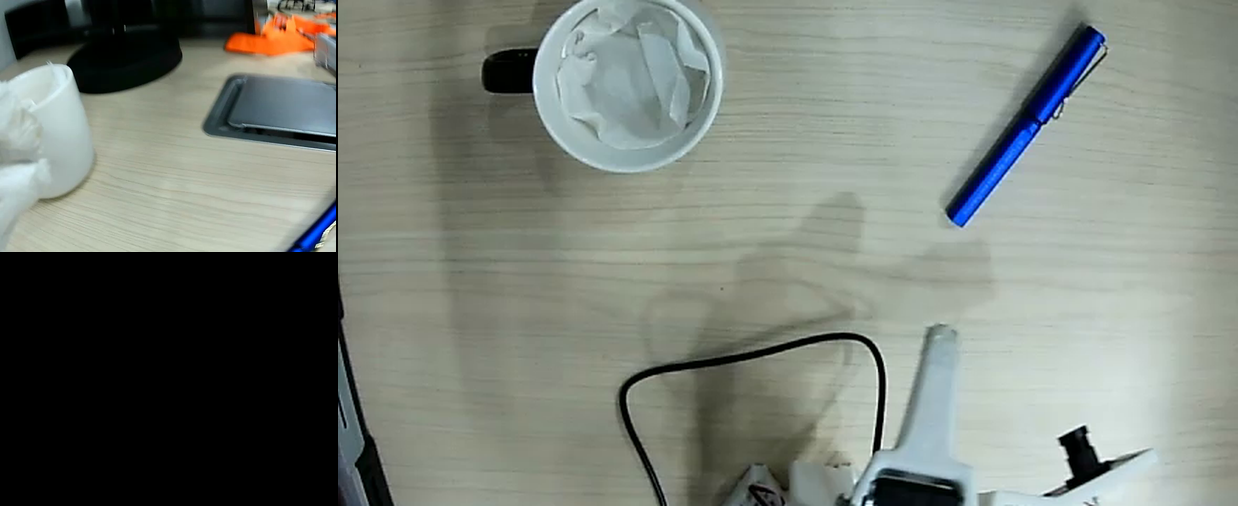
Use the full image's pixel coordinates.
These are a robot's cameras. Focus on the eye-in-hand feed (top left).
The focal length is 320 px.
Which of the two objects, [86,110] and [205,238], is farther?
[86,110]

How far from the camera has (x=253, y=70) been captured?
1.176 ft

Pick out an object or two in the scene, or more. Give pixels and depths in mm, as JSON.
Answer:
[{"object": "grey metal plate", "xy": [277, 107], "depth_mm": 284}]

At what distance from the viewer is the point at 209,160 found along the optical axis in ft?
0.801

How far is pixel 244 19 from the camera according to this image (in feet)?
1.250

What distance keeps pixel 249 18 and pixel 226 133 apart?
19.1cm

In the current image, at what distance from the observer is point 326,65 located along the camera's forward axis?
0.338 meters

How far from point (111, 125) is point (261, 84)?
162 millimetres

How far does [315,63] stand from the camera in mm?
352

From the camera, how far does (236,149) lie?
251 mm

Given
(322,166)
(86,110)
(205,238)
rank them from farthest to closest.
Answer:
(86,110)
(322,166)
(205,238)

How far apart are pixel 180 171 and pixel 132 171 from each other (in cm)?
3.9

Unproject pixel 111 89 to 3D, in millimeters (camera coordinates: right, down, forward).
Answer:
(-84, -52, 360)

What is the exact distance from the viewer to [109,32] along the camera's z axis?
17.95 inches

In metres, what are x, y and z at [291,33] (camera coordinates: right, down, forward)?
(0.156, -0.143, 0.401)

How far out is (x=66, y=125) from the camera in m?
0.207

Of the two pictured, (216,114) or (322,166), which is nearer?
(322,166)

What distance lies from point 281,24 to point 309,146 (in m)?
0.260
